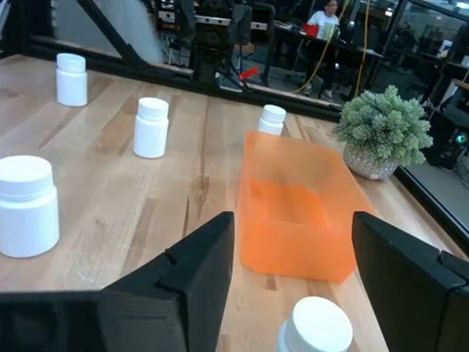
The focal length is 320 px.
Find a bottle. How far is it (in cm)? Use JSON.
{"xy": [23, 192], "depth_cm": 22.5}
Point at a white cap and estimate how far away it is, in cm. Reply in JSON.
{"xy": [71, 63], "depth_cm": 46.2}
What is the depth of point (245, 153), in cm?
37.7
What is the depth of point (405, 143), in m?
0.47
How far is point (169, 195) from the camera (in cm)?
37.0
